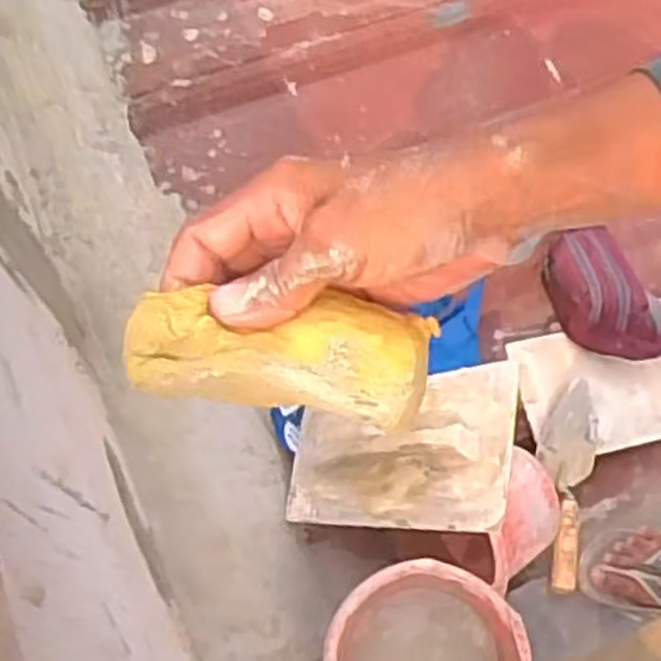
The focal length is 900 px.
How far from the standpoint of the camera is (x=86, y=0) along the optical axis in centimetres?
156.7

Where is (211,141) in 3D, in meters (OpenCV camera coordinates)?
(-0.196, -0.310, 1.512)

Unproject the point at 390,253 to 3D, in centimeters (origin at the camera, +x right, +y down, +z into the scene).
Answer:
(2.3, -2.9, 34.2)

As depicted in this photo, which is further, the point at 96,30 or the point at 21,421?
the point at 96,30

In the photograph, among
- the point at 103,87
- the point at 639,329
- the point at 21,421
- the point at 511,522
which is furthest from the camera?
the point at 103,87

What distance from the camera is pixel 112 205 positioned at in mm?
1394

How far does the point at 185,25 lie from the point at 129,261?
50.4 centimetres

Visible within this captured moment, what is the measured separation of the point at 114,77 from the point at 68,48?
8.4 cm

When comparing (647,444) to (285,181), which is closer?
(285,181)

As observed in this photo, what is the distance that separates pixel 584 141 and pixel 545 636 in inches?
39.61

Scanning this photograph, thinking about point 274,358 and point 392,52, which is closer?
point 274,358

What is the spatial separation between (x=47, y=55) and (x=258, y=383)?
1.288 m

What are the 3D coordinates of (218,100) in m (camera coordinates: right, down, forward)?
(-0.185, -0.380, 1.527)

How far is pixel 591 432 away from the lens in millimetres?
1319

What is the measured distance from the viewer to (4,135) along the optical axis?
1347 millimetres

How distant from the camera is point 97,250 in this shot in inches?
52.70

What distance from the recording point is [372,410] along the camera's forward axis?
35.6 cm

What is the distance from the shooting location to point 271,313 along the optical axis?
365 millimetres

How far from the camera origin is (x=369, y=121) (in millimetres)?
1552

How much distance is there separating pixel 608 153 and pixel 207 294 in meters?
0.167

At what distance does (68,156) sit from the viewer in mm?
1401

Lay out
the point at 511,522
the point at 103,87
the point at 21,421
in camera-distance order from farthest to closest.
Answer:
the point at 103,87 → the point at 511,522 → the point at 21,421

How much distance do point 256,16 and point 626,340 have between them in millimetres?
864
